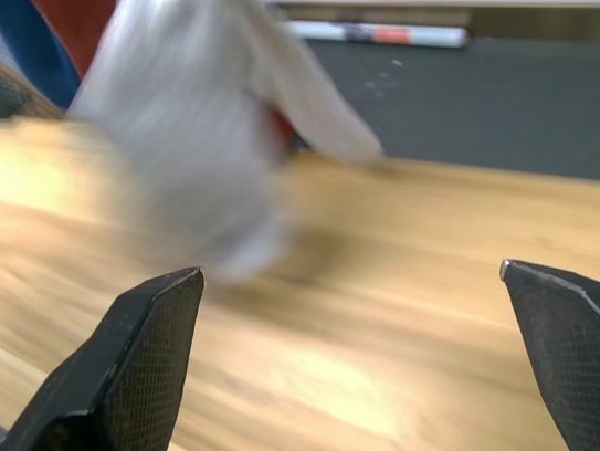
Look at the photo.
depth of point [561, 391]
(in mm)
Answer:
Roughly 78 mm
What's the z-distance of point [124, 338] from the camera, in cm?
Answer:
Roughly 6.7 cm
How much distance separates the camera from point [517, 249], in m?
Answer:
Roughly 0.290 m
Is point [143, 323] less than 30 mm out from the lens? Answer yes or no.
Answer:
No
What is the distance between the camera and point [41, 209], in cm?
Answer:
Roughly 46.7 cm
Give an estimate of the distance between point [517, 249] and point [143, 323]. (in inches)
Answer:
Roughly 11.0 in
